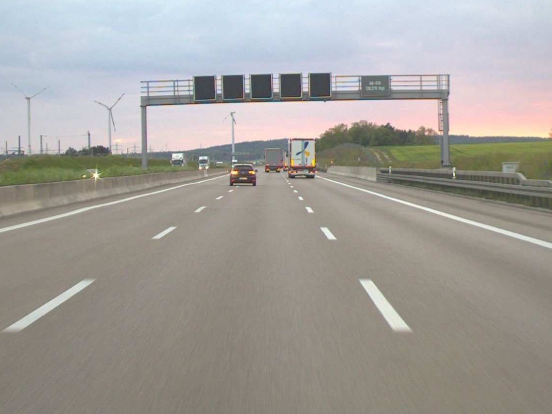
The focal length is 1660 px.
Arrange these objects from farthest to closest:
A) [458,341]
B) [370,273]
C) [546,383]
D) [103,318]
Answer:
1. [370,273]
2. [103,318]
3. [458,341]
4. [546,383]

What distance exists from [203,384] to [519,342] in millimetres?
3813

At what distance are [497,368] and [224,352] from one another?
2315 millimetres

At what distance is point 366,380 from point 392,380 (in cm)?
18

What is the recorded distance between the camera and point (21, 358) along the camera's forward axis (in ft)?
41.9

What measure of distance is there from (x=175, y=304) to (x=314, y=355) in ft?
15.1

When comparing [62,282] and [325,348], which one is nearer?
[325,348]

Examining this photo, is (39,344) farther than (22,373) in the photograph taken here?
Yes

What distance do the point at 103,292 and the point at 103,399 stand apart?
8.29 m

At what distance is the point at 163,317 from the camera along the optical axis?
52.9 feet

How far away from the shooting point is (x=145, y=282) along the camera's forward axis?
20638 millimetres

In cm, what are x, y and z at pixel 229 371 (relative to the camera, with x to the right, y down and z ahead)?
(-34, 118, 1199)

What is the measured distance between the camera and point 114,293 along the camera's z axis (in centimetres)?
1893

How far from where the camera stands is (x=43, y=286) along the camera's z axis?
64.2 feet

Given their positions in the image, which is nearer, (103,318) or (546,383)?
(546,383)

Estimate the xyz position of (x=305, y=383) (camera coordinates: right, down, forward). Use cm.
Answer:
(20, 120, 1141)

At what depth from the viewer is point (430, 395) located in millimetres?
10867

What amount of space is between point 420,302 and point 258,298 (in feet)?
5.89

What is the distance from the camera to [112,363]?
1240 centimetres

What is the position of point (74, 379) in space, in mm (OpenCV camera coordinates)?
(-1400, 1192, 11600)

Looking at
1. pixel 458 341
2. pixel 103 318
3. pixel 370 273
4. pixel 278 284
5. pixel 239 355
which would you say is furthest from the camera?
pixel 370 273

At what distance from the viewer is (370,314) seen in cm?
1658

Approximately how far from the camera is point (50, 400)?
10549 mm
